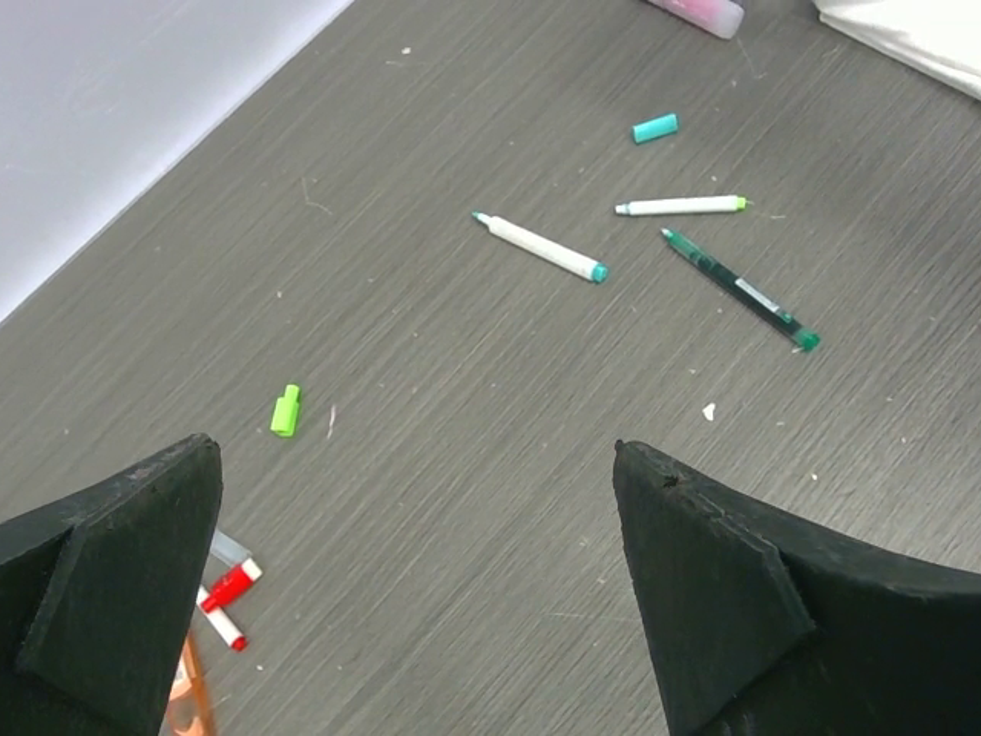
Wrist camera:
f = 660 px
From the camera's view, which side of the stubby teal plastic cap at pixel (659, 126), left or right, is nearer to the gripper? left
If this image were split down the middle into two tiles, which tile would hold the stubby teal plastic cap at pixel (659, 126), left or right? right
